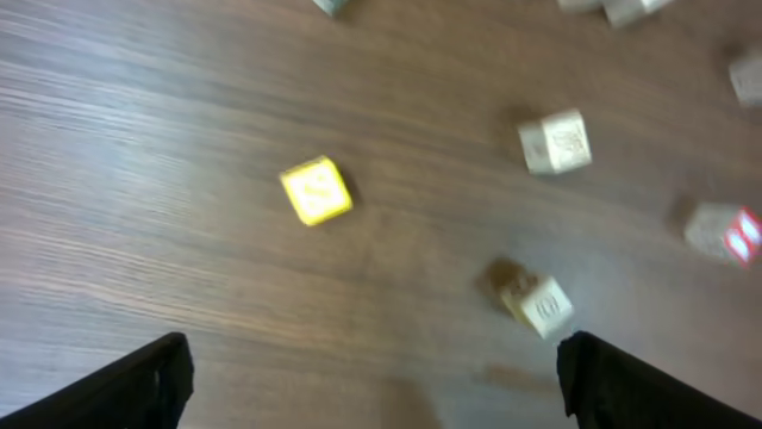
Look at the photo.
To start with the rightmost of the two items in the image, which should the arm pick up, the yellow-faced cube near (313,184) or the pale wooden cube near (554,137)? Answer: the pale wooden cube
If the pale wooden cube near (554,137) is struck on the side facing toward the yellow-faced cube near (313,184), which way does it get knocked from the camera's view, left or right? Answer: right
